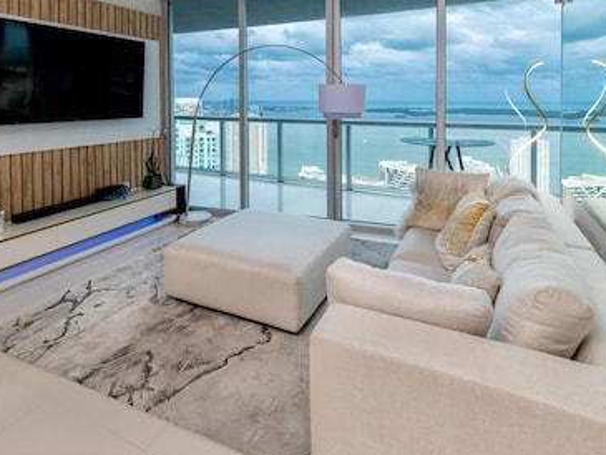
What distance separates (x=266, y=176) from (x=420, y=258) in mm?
3571

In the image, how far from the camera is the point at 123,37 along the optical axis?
5144 millimetres

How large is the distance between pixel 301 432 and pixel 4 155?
137 inches

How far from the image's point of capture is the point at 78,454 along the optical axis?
190 cm

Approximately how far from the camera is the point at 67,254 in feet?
13.9

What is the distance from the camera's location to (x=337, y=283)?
69.1 inches

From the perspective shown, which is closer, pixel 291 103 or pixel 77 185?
pixel 77 185

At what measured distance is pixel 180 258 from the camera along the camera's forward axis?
332 centimetres

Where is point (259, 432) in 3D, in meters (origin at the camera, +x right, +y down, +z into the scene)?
(-0.18, 0.85, 2.04)

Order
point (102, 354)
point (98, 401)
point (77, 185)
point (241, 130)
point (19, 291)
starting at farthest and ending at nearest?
point (241, 130), point (77, 185), point (19, 291), point (102, 354), point (98, 401)

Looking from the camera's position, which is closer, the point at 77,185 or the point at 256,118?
the point at 77,185

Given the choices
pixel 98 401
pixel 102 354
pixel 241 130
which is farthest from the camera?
pixel 241 130

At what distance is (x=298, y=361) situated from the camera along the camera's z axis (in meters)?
2.64

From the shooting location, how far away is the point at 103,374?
2489 millimetres

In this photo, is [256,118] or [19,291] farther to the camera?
[256,118]

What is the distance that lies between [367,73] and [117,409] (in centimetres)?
412

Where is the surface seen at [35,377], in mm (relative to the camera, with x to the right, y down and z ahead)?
(-1327, 748, 2455)

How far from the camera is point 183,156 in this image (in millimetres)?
6372

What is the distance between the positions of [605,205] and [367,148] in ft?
10.4

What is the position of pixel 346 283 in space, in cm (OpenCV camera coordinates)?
(15, 19, 174)

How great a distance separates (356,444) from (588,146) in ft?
8.33

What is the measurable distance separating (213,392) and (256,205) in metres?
3.83

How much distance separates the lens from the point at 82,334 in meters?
2.93
